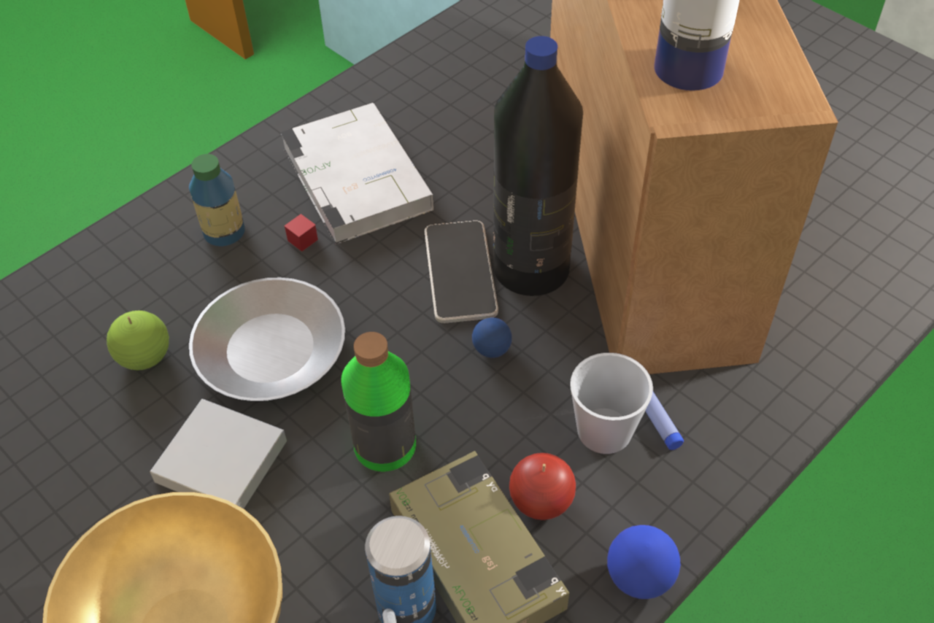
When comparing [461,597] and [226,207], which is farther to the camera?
[226,207]

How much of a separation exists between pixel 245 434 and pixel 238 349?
4.87 inches

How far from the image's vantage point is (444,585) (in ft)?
3.121

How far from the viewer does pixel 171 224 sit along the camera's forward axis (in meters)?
1.287

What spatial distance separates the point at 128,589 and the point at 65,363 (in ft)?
0.975

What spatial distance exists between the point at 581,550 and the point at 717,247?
0.312 metres

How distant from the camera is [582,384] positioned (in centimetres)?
106.6

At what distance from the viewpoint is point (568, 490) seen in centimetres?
99.9

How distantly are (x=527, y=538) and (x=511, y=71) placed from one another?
717 millimetres

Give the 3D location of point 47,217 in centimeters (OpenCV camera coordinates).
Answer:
(-98.6, -22.2, 250.9)

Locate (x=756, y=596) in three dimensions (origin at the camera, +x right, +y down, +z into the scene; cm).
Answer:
(51.2, 50.4, 189.1)

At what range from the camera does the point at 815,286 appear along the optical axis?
3.966 ft

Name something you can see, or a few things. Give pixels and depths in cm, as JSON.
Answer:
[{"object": "ball", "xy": [492, 338], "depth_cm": 112.2}, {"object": "box", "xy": [480, 547], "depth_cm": 97.4}]

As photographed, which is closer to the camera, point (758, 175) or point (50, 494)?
point (758, 175)

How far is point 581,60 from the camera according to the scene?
1.153m

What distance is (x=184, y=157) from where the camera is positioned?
8.622 ft

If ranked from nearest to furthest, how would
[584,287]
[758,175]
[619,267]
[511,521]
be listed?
[758,175]
[511,521]
[619,267]
[584,287]

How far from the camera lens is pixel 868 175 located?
131.9 centimetres
